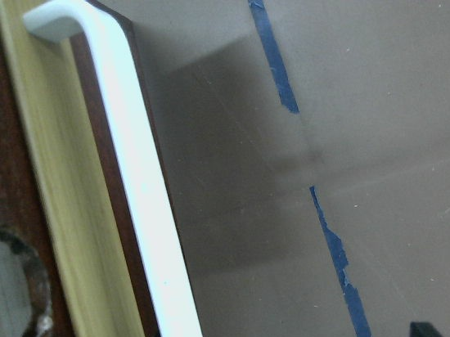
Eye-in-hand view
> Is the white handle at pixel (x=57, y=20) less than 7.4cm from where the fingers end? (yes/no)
No
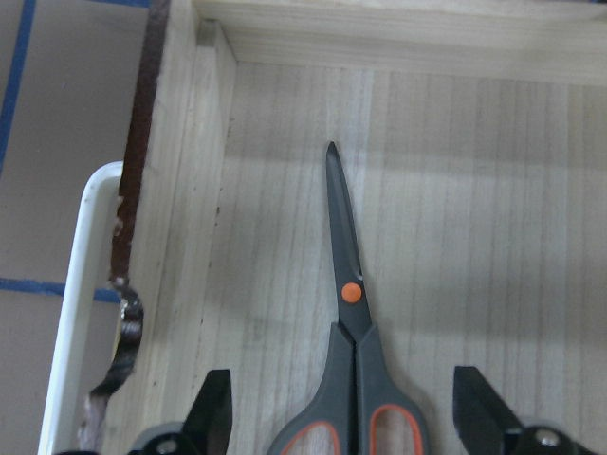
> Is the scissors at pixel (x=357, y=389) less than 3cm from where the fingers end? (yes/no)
No
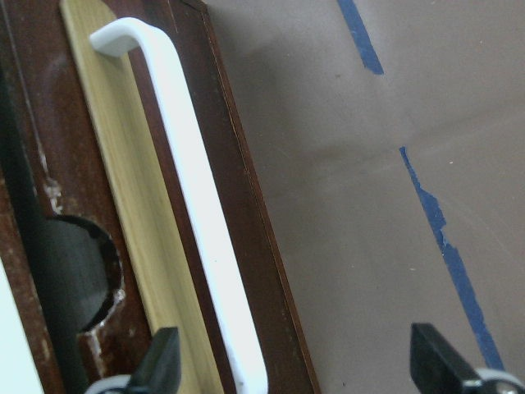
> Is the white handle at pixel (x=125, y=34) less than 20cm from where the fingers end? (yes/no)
Yes
